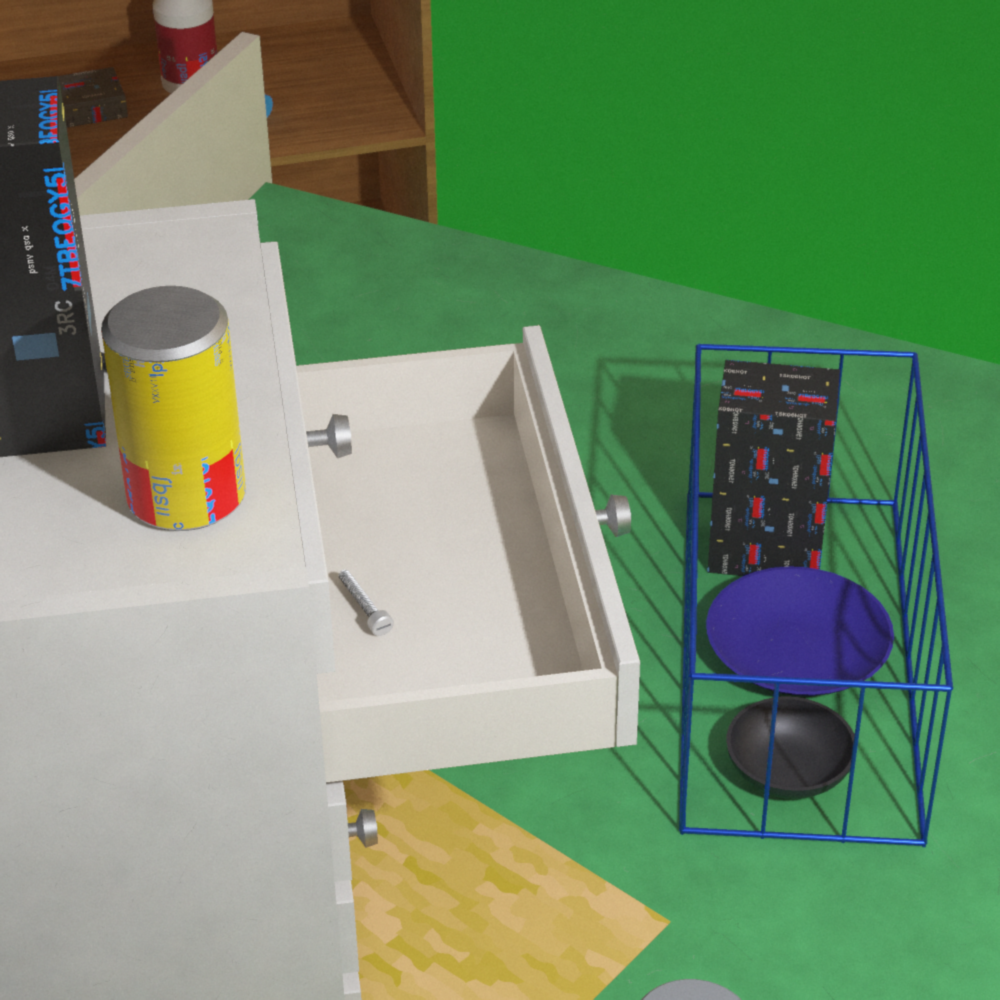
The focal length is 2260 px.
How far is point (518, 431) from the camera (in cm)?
158.0
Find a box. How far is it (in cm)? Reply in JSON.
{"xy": [771, 466], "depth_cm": 180.9}
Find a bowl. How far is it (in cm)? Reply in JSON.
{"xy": [797, 747], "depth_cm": 173.1}
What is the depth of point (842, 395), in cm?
207.9
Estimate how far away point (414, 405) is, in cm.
157.6
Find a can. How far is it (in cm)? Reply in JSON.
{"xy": [175, 407], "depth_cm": 117.4}
